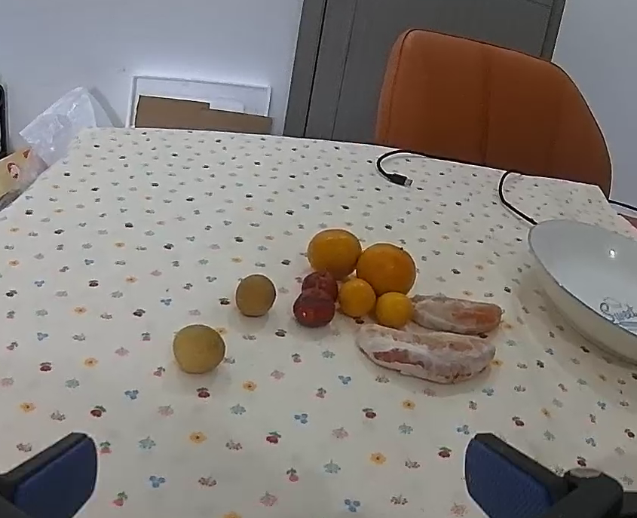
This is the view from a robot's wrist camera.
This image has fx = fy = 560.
- How far is pixel (110, 56) from me, looking through this camera? Answer in centimetres. A rough figure will do. Say it as you would aloud.
- One hundred seventy-two centimetres
- Estimate, in the real 3D scene, the distance from pixel (331, 424) to pixel (497, 356). Answer in centimetres. A rough figure will do. Say it as you would aloud.
- Fourteen centimetres
- How far away from the viewer does pixel (203, 455) sit? Answer in centimetres. A rough figure will do. Say it as you would aloud.
- Twenty-five centimetres
- I want to know how far pixel (244, 33) is from the camera. Answer in centimetres. A rough figure will do. Say it as you would aloud.
- One hundred seventy-four centimetres
- between pixel (13, 192) and pixel (331, 424) which is further from camera
- Pixel (13, 192)
- Pixel (531, 188) and pixel (497, 356): which is further from the camera?
- Pixel (531, 188)
